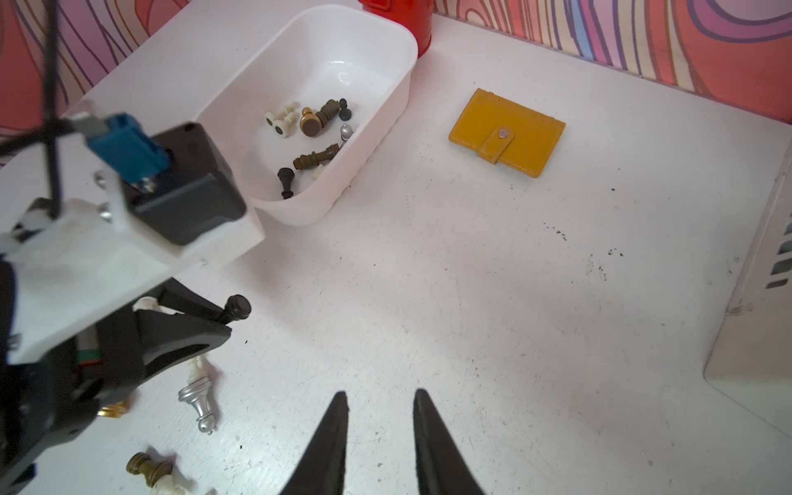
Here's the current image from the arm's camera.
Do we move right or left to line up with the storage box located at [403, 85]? Right.
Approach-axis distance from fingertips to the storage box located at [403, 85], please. 27.5cm.
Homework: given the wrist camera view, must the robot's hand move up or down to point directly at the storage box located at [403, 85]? Up.
